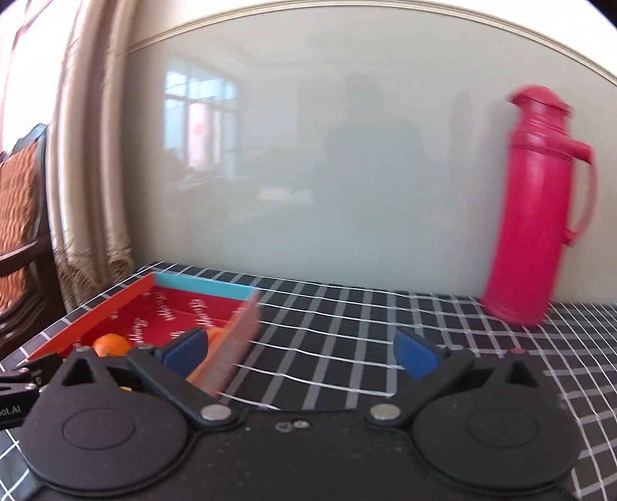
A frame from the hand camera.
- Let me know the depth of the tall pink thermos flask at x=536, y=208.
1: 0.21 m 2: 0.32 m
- 2
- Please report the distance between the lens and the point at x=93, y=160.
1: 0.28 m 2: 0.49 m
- 2
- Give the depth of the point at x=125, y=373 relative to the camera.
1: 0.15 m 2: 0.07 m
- 2
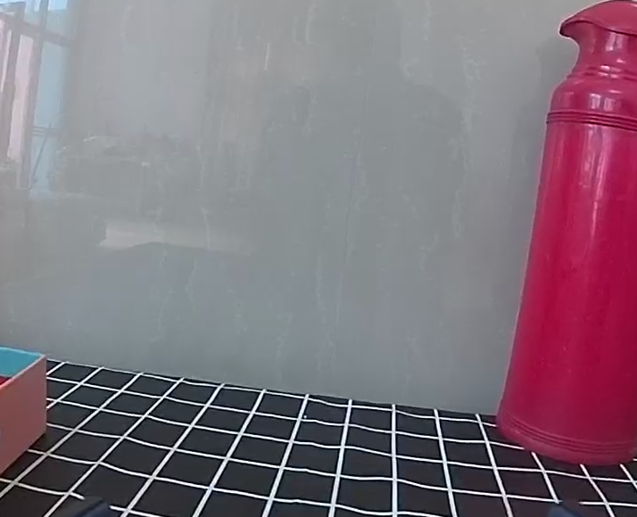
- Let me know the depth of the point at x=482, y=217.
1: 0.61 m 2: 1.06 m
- 1
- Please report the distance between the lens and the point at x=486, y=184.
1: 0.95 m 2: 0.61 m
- 2
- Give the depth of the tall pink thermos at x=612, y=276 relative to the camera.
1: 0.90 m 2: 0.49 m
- 2
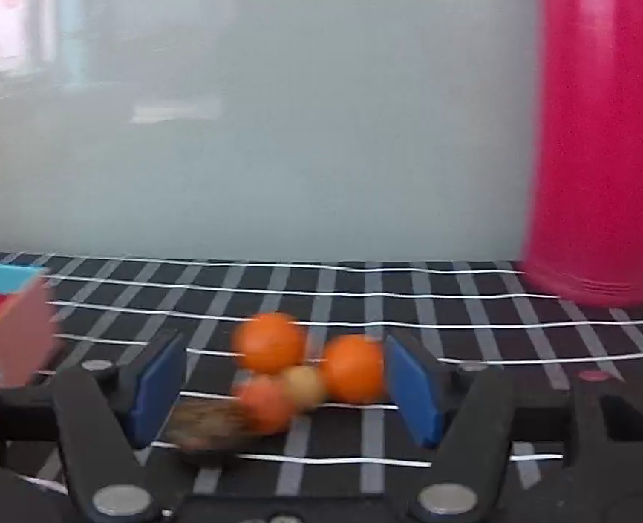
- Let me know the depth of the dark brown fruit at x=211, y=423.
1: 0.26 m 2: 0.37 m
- 1
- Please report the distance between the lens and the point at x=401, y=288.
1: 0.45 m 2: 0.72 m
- 1
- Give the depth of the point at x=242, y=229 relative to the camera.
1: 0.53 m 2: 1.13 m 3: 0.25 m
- 1
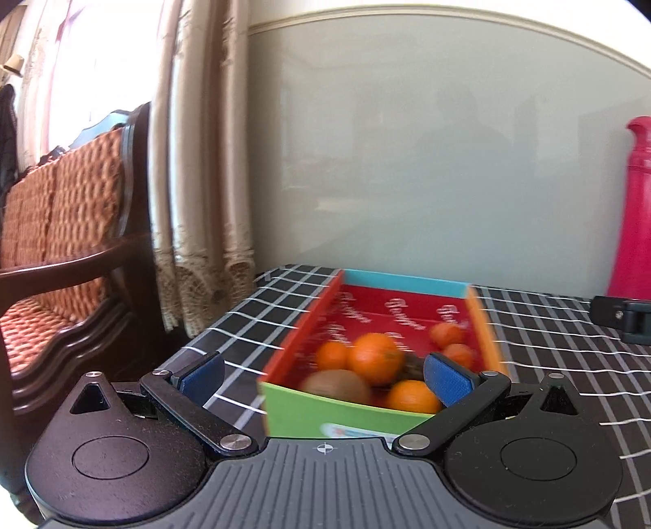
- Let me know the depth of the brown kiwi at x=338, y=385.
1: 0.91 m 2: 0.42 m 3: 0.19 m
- 3
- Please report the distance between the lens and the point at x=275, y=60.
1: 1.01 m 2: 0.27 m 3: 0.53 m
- 3
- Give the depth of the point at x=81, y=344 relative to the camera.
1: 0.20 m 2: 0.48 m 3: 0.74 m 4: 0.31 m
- 2
